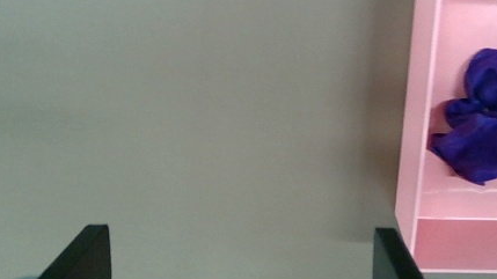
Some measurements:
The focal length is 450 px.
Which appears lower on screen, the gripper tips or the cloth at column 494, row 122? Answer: the gripper tips
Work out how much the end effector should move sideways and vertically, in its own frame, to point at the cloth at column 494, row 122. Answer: right 0.260 m / down 0.033 m
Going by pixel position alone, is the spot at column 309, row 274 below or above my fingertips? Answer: below
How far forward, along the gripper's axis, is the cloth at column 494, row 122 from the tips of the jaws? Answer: approximately 0.337 m
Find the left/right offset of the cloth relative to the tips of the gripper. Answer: right 0.260 m
